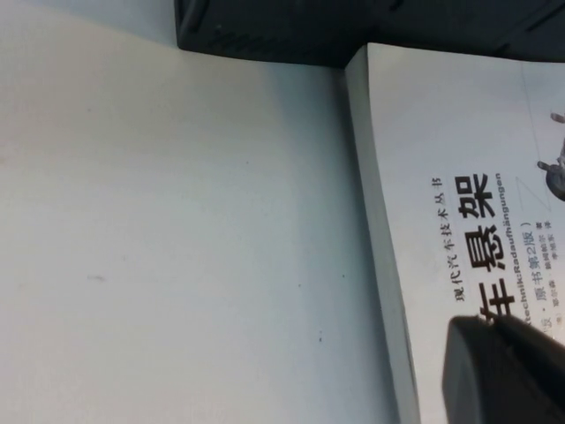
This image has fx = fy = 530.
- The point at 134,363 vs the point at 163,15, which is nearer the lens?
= point at 134,363
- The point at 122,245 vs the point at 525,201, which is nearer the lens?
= point at 122,245
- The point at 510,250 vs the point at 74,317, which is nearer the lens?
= point at 74,317
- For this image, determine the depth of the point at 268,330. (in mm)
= 249
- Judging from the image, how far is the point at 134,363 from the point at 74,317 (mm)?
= 31
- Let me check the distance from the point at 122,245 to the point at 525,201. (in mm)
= 211
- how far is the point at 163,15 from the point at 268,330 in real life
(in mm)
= 166
